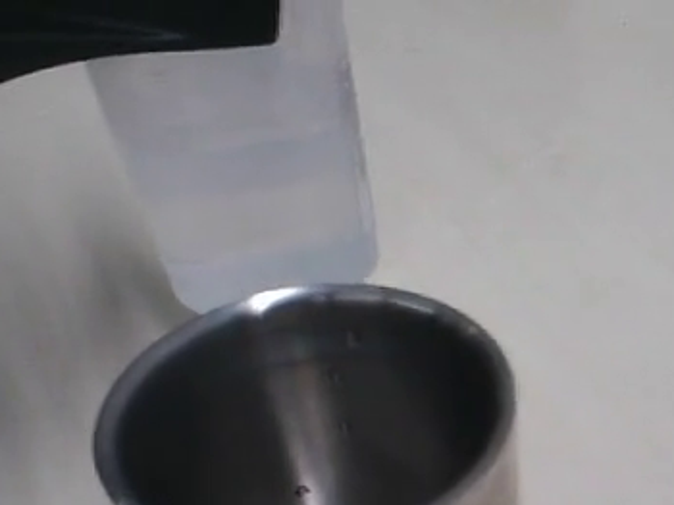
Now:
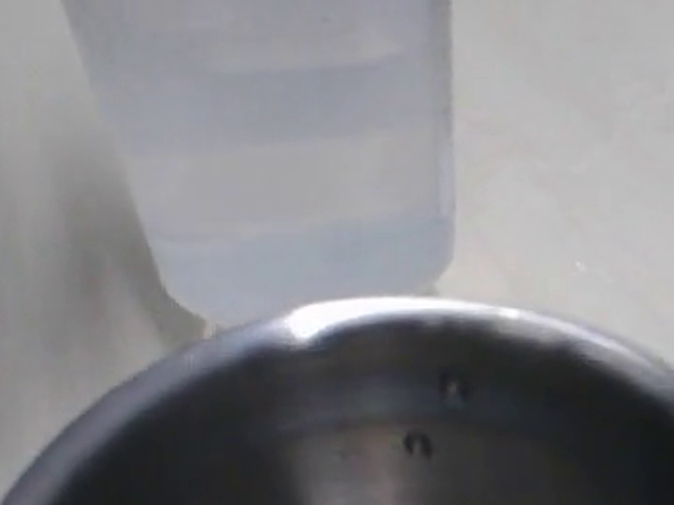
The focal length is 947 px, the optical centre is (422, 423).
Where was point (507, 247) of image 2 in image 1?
[428, 265]
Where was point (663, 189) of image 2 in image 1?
[550, 217]
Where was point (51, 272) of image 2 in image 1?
[82, 298]
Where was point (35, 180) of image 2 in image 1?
[64, 230]
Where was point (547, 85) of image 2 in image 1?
[466, 140]
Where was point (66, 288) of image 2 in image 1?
[95, 308]
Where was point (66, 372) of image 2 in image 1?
[100, 367]
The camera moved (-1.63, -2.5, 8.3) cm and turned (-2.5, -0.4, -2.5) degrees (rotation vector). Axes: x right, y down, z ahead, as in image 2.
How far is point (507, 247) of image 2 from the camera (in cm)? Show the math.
Match in image 1: (428, 265)
Lens distortion: small
With the camera's turn undone = (428, 265) rotated by (2.5, 0.4, 2.5) degrees = (443, 223)
Disparity in x = 443 − 507 = -64 px
Pixels from centre = 443 − 422 = 21 px
Depth = (focal length × move right − pixels from centre × move ahead) ÷ disparity = (947 × (-1.63) − 21 × 8.3) ÷ (-64) = (-1543.61 − 174.3) ÷ (-64) = -1717.91 ÷ (-64) = 26.8 cm
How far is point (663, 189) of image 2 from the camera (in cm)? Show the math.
Match in image 1: (550, 217)
Lens distortion: small
With the camera's turn undone = (550, 217) rotated by (2.5, 0.4, 2.5) degrees = (568, 179)
Disparity in x = 568 − 663 = -95 px
Pixels from centre = 568 − 422 = 146 px
Depth = (focal length × move right − pixels from centre × move ahead) ÷ disparity = (947 × (-1.63) − 146 × 8.3) ÷ (-95) = (-1543.61 − 1211.8) ÷ (-95) = -2755.41 ÷ (-95) = 29.0 cm
